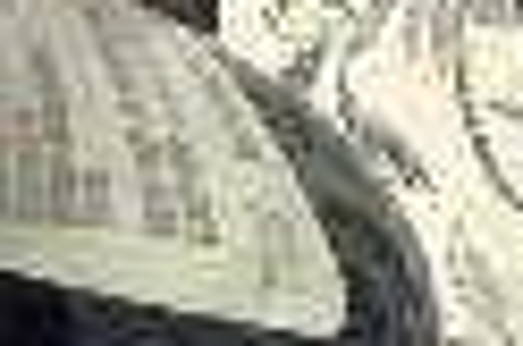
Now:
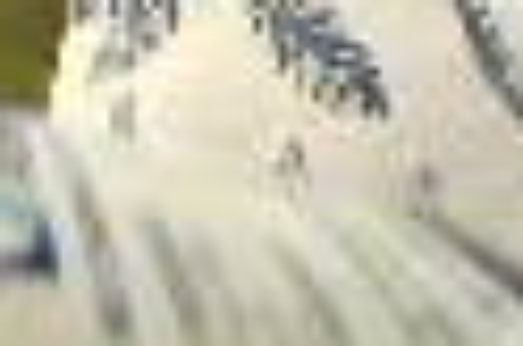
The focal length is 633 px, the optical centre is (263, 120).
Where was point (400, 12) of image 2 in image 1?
[437, 135]
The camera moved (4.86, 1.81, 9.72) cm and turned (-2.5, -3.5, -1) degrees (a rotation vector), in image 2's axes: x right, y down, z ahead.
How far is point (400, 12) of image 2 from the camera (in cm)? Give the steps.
Match in image 1: (437, 135)
Lens distortion: small
With the camera's turn undone = (437, 135) rotated by (2.5, 3.5, 1) degrees = (479, 111)
Parallax in y = 111 - 12 = 99 px
Pixels from centre = 111 - 120 = -9 px
Depth = (focal length * move down - pixels from centre * move ahead) / parallax = (633 * 1.81 - (-9) * 9.72) / 99 = (1145.73 - (-87.48)) / 99 = 1233.21 / 99 = 12.5 cm
